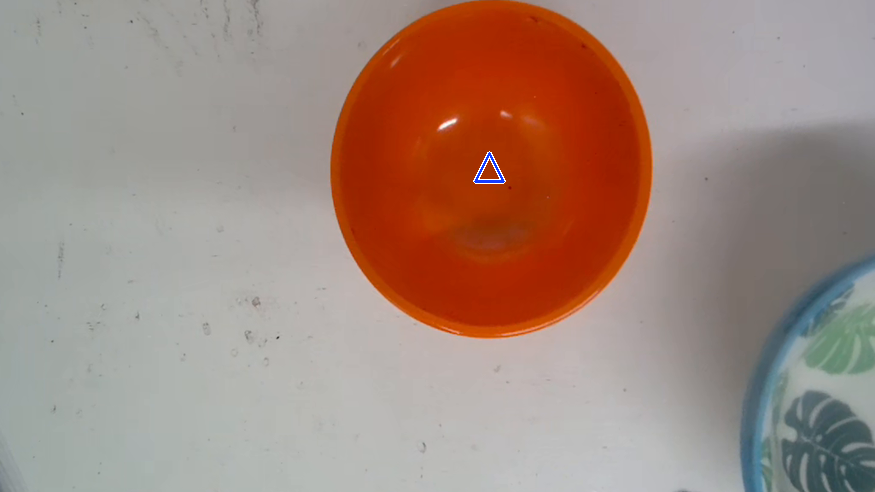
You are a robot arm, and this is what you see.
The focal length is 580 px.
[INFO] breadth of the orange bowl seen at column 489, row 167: 4.3 inches
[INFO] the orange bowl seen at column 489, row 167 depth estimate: 9.7 inches
